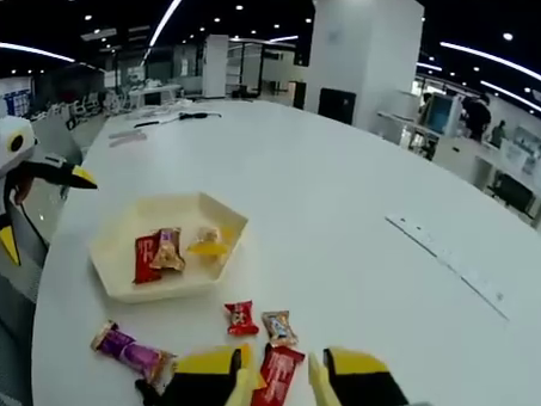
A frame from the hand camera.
(1) How far off is the point at x=214, y=43 from whoever took this picture?
Solution: 17.1 feet.
(2) How far off is the point at x=167, y=71 from whoever took this picture?
Solution: 17.6 feet.
(3) How far off is the red snack bar @ x=271, y=393 from whoever took this picture?
Solution: 0.5 feet.
(4) How far off is the cream hexagonal tray @ x=110, y=276 from whoever took this picture?
Solution: 0.8 feet.
(5) How far off is the white table @ x=385, y=294 from whoever took this picture?
Solution: 0.9 feet.
